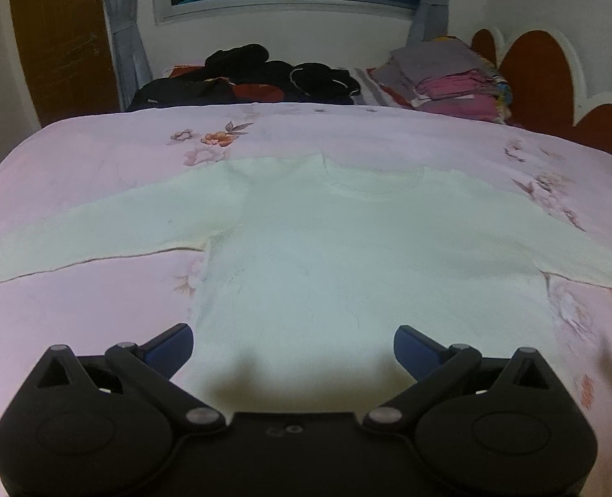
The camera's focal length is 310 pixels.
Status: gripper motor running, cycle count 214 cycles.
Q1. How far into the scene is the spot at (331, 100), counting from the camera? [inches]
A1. 45.4 inches

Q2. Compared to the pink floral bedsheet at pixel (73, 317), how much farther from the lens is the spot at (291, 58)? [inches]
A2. 55.7 inches

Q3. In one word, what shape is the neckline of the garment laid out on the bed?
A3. Round

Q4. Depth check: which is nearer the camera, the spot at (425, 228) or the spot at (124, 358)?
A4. The spot at (124, 358)

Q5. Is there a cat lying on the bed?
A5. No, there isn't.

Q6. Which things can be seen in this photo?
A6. A pale long-sleeved top on a pink floral bedsheet, piles of fabric, a headboard, curtains, a brown door and a black gripper.

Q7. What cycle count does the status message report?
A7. 214 cycles

